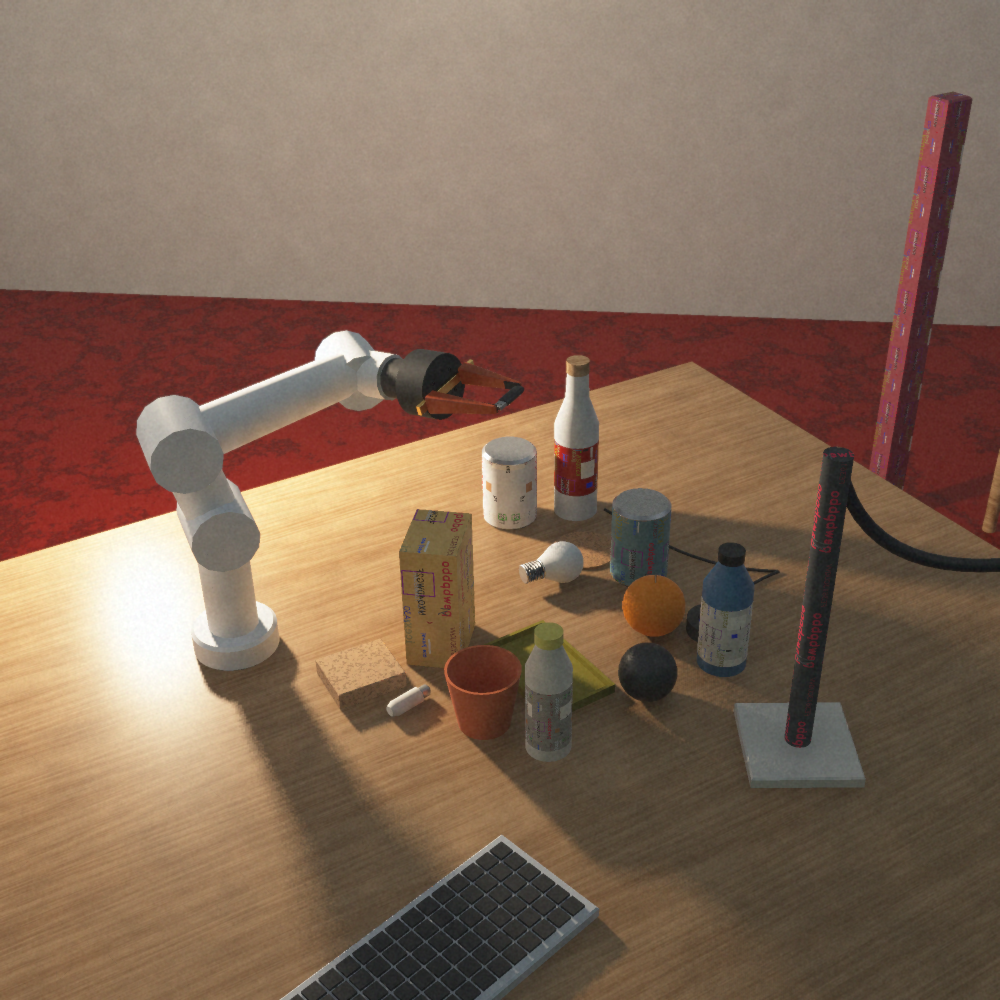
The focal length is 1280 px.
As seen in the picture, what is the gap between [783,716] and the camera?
4.623 feet

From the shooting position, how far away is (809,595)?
4.158 feet

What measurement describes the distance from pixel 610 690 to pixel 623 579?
21.0 centimetres

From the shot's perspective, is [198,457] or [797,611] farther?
[797,611]

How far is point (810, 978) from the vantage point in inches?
44.89

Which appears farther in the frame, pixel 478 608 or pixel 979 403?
pixel 979 403

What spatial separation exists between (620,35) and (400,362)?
2165 mm

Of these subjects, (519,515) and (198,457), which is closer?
(198,457)

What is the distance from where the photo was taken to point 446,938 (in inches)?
45.76

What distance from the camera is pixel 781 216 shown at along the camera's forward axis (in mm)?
3648

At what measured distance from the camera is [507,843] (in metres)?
1.261

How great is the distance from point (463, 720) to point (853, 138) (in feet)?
8.663

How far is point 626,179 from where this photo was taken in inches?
143.61

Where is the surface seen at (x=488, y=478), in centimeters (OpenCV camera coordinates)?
(-1.5, -2.9, 172.5)

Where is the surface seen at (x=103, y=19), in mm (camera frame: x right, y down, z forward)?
(-1110, -1345, 3595)

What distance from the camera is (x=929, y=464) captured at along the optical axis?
3.080 m

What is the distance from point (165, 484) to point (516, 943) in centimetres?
59.3
